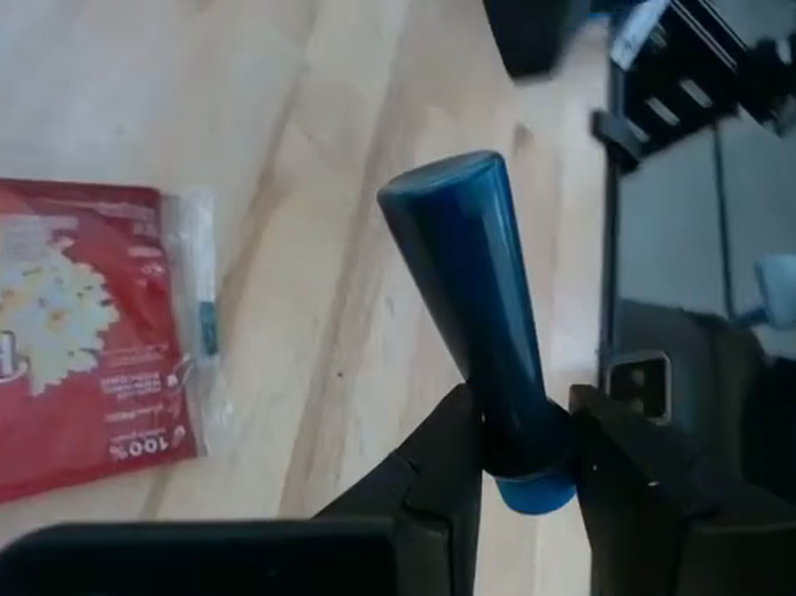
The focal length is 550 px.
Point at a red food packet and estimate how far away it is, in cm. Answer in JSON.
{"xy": [32, 336], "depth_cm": 17.3}
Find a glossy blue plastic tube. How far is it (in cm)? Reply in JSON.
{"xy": [477, 294], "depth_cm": 8.6}
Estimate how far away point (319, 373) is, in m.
0.240
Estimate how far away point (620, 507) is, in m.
0.076
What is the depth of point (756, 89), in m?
0.616
